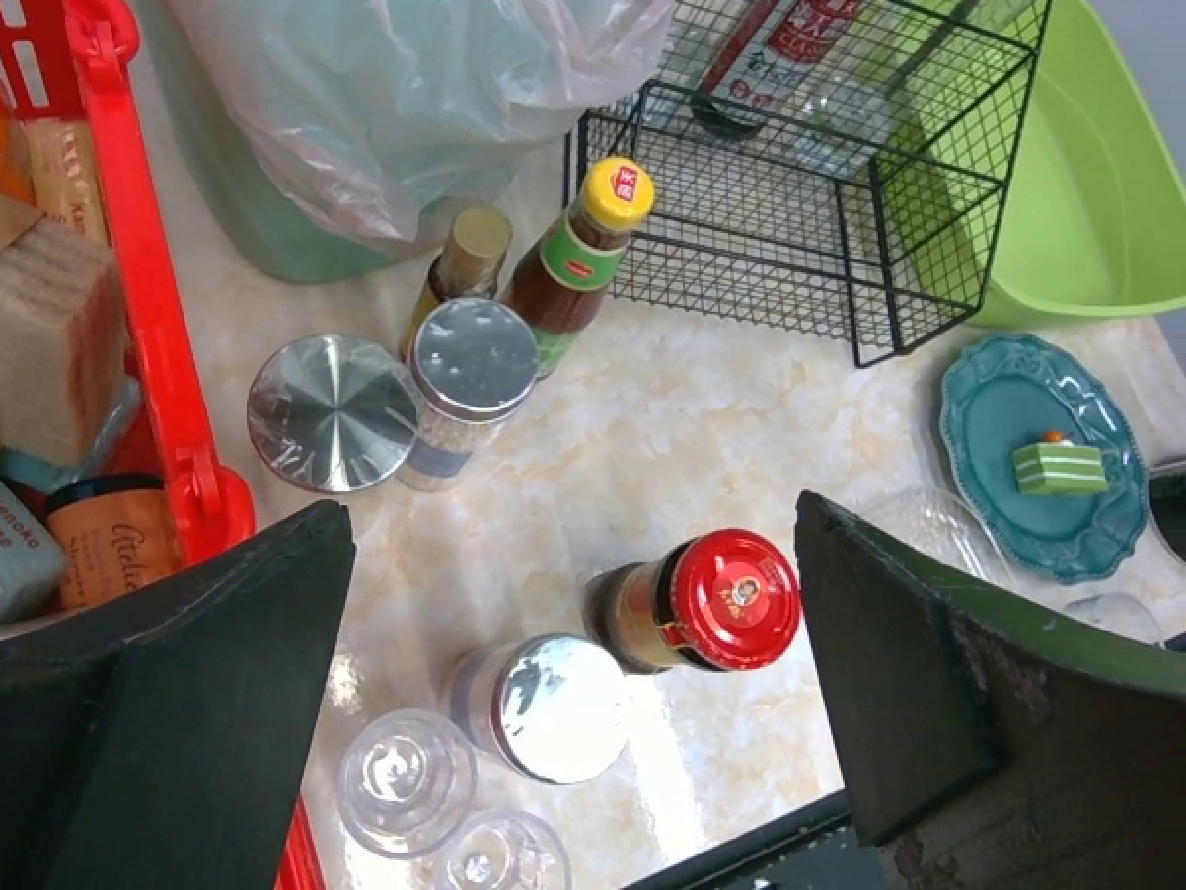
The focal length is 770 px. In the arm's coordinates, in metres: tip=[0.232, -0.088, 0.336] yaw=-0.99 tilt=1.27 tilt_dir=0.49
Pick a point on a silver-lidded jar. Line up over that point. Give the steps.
Silver-lidded jar: at (539, 703)
Spot straight below the gripper: (402, 658)
Offset right in the image ≈ 0.042 m
Offset up in the image ≈ -0.027 m
Image right, in the arm's axes = (cos(yaw), sin(yaw)) = (cos(-0.99), sin(-0.99)) = (0.549, -0.836)
Image up, in the arm's axes = (-sin(yaw), cos(yaw)) = (0.836, 0.549)
Move = offset right × image right + offset up × image up = 0.042 × (0.549, -0.836) + (-0.027) × (0.836, 0.549) = (0.000, -0.050) m
Goal = tip + move = (0.232, -0.088) + (0.000, -0.050) = (0.232, -0.138) m
Length of the move = √(0.000² + (-0.050)²) = 0.050 m
Lined up already (within 0.02 m)? 0.050 ≥ 0.02, so no
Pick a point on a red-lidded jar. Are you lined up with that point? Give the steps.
Red-lidded jar: at (715, 604)
Spot straight below the gripper: (402, 658)
Offset right in the image ≈ 0.129 m
Offset up in the image ≈ 0.017 m
Image right, in the arm's axes = (cos(yaw), sin(yaw)) = (cos(-0.99), sin(-0.99)) = (0.549, -0.836)
Image up, in the arm's axes = (-sin(yaw), cos(yaw)) = (0.836, 0.549)
Move = offset right × image right + offset up × image up = 0.129 × (0.549, -0.836) + 0.017 × (0.836, 0.549) = (0.085, -0.099) m
Goal = tip + move = (0.232, -0.088) + (0.085, -0.099) = (0.317, -0.187) m
Length of the move = √(0.085² + (-0.099)²) = 0.130 m
Lined up (within 0.02 m)? 0.130 ≥ 0.02, so no
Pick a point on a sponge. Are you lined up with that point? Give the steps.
Sponge: at (48, 306)
Spot straight below the gripper: (402, 658)
Offset right in the image ≈ -0.157 m
Offset up in the image ≈ 0.107 m
Image right, in the arm's axes = (cos(yaw), sin(yaw)) = (cos(-0.99), sin(-0.99)) = (0.549, -0.836)
Image up, in the arm's axes = (-sin(yaw), cos(yaw)) = (0.836, 0.549)
Move = offset right × image right + offset up × image up = -0.157 × (0.549, -0.836) + 0.107 × (0.836, 0.549) = (0.003, 0.190) m
Goal = tip + move = (0.232, -0.088) + (0.003, 0.190) = (0.235, 0.102) m
Length of the move = √(0.003² + 0.190²) = 0.190 m
Lined up (within 0.02 m)? 0.190 ≥ 0.02, so no
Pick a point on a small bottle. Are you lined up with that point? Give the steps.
Small bottle: at (565, 273)
Spot straight below the gripper: (402, 658)
Offset right in the image ≈ 0.052 m
Offset up in the image ≈ 0.176 m
Image right, in the arm's axes = (cos(yaw), sin(yaw)) = (cos(-0.99), sin(-0.99)) = (0.549, -0.836)
Image up, in the arm's axes = (-sin(yaw), cos(yaw)) = (0.836, 0.549)
Move = offset right × image right + offset up × image up = 0.052 × (0.549, -0.836) + 0.176 × (0.836, 0.549) = (0.176, 0.053) m
Goal = tip + move = (0.232, -0.088) + (0.176, 0.053) = (0.408, -0.035) m
Length of the move = √(0.176² + 0.053²) = 0.184 m
Lined up (within 0.02 m)? 0.184 ≥ 0.02, so no
